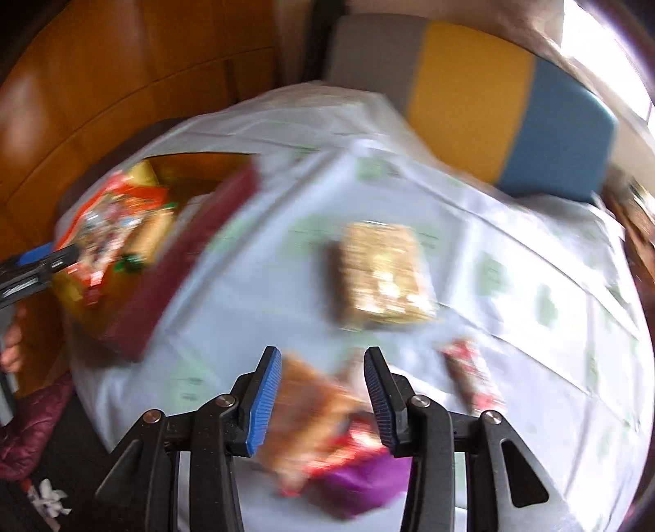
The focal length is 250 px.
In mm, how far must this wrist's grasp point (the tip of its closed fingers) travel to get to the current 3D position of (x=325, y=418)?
47

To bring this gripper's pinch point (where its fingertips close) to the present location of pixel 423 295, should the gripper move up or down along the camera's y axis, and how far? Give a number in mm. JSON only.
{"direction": "up", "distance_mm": 28}

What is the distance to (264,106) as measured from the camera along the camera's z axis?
1.808 feet

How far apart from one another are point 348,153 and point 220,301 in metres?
0.27

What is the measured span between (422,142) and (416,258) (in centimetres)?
72.6

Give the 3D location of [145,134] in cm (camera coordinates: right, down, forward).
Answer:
(-61.5, -52.4, 59.0)

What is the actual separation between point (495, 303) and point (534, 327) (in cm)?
6.2

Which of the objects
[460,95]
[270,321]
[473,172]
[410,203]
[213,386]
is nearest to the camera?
[213,386]

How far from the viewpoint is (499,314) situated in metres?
0.22

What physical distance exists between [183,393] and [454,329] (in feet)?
0.80

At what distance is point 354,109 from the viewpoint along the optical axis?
522mm

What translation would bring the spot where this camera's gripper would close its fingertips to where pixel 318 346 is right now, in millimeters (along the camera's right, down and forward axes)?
(-4, 13, 70)

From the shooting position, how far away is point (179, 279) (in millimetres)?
215

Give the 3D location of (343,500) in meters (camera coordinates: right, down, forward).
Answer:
(0.013, 0.133, 0.113)

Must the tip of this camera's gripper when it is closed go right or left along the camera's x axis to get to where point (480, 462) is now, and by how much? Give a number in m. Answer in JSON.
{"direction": "right", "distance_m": 0.046}

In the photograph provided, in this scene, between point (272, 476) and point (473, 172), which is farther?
point (473, 172)

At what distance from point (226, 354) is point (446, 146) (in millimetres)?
882

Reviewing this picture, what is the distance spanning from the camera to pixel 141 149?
48.0 centimetres

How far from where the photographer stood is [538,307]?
218 mm

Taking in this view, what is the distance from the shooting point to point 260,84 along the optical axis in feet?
3.33

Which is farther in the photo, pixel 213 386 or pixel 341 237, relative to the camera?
pixel 341 237

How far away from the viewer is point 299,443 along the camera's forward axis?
0.430ft

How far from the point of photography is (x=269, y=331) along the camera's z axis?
205mm

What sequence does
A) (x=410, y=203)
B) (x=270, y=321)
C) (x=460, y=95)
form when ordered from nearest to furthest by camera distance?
(x=270, y=321) < (x=410, y=203) < (x=460, y=95)

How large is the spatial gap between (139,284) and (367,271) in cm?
19.5

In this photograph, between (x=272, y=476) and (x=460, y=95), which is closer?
(x=272, y=476)

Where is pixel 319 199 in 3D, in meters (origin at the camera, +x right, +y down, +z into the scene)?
(-0.004, -0.103, 0.289)
